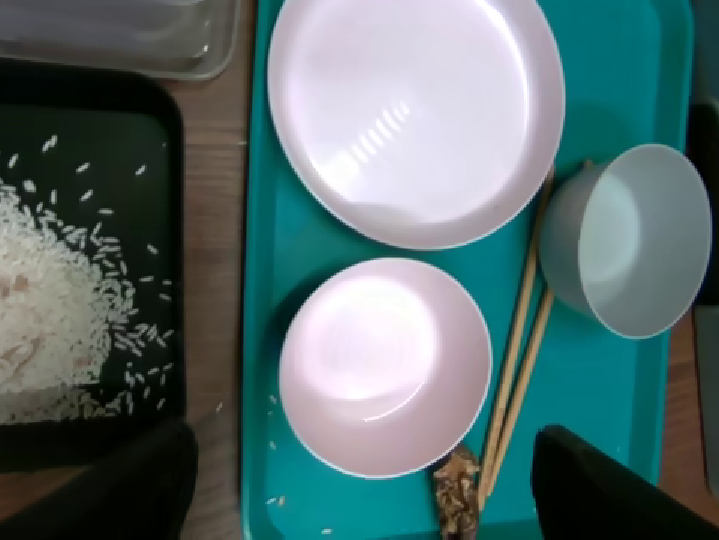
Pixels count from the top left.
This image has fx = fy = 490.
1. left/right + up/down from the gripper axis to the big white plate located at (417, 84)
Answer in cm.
3.1 cm to the right and 4.4 cm up
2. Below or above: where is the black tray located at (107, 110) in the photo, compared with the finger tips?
above
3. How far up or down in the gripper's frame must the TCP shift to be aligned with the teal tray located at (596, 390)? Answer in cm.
16.3 cm down
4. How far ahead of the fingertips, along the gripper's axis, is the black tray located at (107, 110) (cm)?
19.6 cm
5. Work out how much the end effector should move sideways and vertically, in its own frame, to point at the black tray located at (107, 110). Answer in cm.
13.8 cm to the left and 3.6 cm up
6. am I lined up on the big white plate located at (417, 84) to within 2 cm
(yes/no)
no
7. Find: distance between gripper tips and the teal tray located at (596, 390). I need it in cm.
31.6 cm
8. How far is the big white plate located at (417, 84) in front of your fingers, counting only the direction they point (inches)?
9.7 in
